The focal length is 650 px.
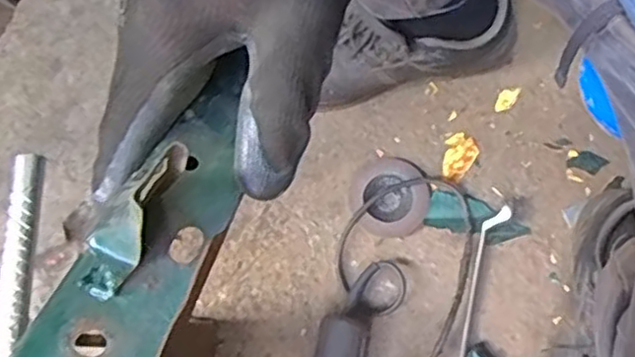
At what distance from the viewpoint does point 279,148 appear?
248 millimetres

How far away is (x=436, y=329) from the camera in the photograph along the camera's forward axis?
71.1cm

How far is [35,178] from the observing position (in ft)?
1.721

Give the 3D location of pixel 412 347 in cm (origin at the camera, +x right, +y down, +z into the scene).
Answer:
(10.7, 18.8, 71.1)

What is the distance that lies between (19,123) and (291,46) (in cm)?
65.3

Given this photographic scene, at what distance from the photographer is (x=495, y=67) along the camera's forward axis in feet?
2.511

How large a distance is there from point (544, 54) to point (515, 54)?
0.038m

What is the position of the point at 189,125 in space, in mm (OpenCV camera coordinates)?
(-50, -21, 270)

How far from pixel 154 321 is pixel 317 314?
0.519m

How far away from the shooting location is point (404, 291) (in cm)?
72.9

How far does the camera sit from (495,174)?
0.742 metres

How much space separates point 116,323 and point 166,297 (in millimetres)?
18

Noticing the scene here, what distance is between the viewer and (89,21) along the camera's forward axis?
82.6cm

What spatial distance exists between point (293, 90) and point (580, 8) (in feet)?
0.831

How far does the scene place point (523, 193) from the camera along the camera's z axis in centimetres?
73.2

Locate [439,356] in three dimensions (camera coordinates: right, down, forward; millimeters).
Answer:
(134, 195, 697)

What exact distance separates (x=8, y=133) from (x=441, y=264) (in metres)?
0.525

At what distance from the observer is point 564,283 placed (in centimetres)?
70.5
